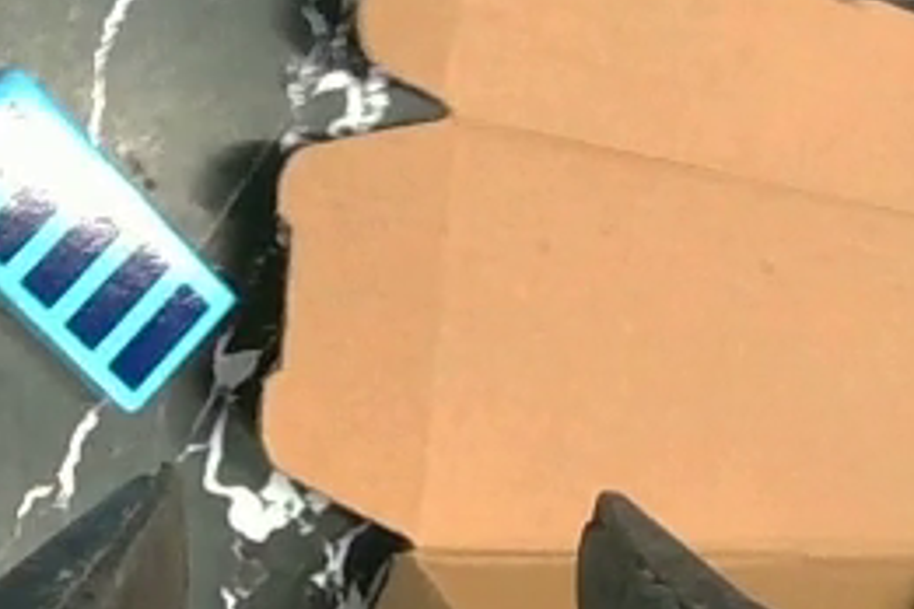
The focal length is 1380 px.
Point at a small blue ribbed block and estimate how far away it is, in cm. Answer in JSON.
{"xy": [8, 187], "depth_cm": 22.8}
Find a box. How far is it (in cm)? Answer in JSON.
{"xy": [670, 267], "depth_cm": 32.3}
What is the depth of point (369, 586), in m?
0.29
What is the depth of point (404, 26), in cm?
27.7
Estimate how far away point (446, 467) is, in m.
0.29
